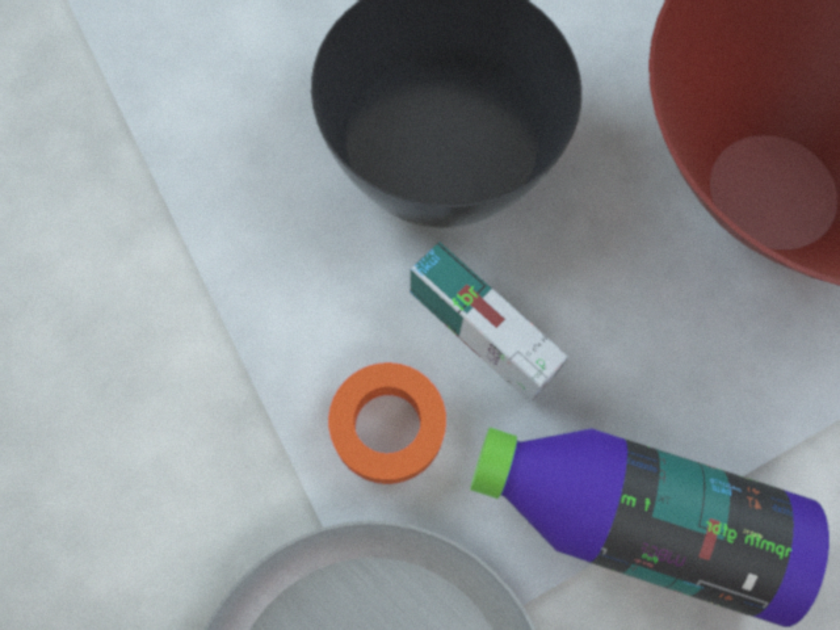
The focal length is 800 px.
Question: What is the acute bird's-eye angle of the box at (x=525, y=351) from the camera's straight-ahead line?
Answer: ~49 degrees.

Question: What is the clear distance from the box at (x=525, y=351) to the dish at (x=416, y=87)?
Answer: ~0.5 inches.

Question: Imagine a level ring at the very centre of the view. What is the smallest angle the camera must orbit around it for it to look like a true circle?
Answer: ~19 degrees.

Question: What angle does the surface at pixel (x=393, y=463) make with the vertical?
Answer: ~90 degrees.

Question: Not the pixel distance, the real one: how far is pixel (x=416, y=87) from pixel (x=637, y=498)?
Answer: ~10.2 inches.

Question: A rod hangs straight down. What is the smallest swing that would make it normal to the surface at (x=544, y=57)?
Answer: ~76 degrees.

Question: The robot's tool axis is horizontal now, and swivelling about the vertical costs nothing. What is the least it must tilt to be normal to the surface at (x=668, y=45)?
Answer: ~29 degrees.

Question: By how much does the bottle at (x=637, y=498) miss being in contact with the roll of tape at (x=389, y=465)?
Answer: ~0.7 inches.

